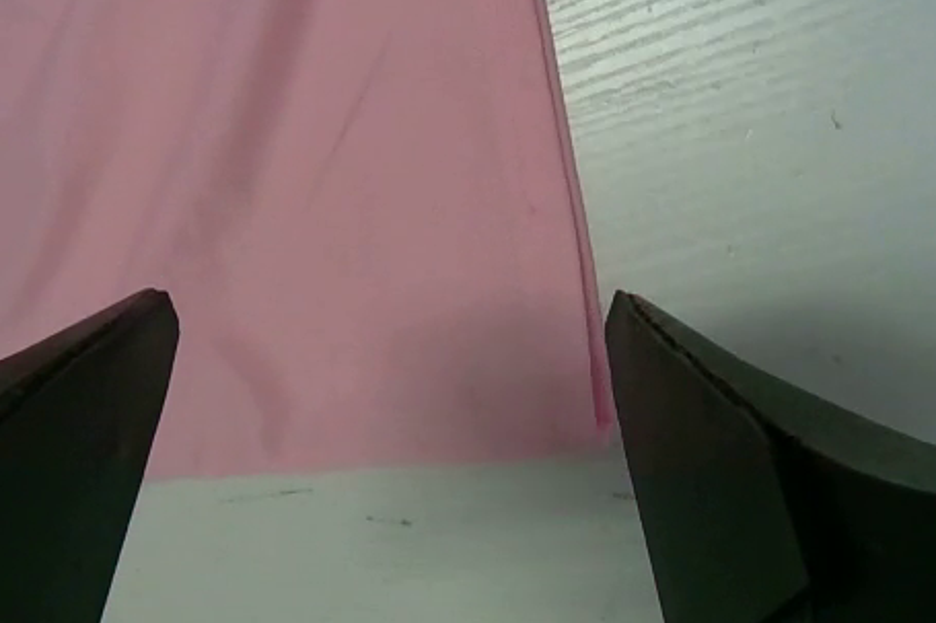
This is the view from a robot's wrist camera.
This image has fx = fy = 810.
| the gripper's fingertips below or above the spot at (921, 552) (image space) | above |
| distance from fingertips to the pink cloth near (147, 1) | 7.0 in |
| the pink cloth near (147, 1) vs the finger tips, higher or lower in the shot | higher |
